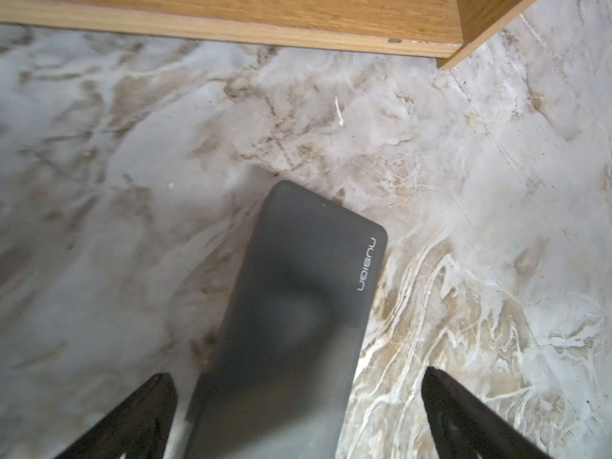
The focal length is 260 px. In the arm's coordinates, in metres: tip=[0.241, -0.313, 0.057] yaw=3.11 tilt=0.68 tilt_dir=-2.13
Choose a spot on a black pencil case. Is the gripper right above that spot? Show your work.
Black pencil case: pixel (294, 302)
Where the gripper would land: (281, 365)
Gap right in the picture ~ 0.006 m
Gap up in the picture ~ 0.025 m
Picture right, in the arm's axes = (cos(yaw), sin(yaw)) = (cos(3.11), sin(3.11)) = (-1.000, 0.032)
Picture up, in the arm's axes = (-sin(yaw), cos(yaw)) = (-0.032, -1.000)
Move = gap right * picture right + gap up * picture up = 0.006 * (-1.000, 0.032) + 0.025 * (-0.032, -1.000) = (-0.007, -0.025) m
Target = tip + move = (0.241, -0.313) + (-0.007, -0.025) = (0.234, -0.338) m
Length of the move = sqrt((-0.007)**2 + (-0.025)**2) = 0.026 m
Lined up (within 0.02 m)? 0.026 >= 0.02, so no
